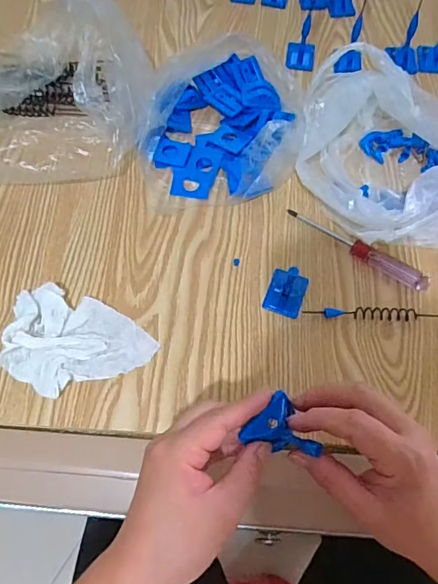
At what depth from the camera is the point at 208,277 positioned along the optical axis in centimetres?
44.4

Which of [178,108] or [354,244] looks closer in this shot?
[354,244]

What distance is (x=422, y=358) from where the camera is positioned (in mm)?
412

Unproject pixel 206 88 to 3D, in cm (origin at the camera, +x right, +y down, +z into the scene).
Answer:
(-1.5, -23.9, 53.7)

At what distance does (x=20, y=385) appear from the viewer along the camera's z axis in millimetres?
394

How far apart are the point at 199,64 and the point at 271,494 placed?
1.506ft

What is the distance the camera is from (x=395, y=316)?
0.423 meters

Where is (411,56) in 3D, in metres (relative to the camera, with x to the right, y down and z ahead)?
(0.240, -0.293, 0.570)

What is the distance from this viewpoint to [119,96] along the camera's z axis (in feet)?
1.547

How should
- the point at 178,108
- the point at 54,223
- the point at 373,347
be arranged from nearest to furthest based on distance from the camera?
the point at 373,347 → the point at 54,223 → the point at 178,108

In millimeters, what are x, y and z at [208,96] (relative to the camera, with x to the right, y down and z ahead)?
(-12, -229, 537)

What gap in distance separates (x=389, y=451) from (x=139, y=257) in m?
0.286

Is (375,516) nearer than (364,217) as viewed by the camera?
Yes

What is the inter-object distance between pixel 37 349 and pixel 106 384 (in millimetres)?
68

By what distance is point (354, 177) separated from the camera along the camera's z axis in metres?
0.499

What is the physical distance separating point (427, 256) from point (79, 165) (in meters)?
0.379

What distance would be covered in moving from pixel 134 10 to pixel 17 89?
220 mm

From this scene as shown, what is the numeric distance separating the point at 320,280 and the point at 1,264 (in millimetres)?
311

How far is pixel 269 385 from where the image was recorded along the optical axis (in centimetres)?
39.8

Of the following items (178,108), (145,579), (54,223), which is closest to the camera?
(145,579)

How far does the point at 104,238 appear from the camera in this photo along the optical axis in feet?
1.517

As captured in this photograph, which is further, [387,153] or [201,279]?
[387,153]

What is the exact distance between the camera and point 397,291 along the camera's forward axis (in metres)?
0.440
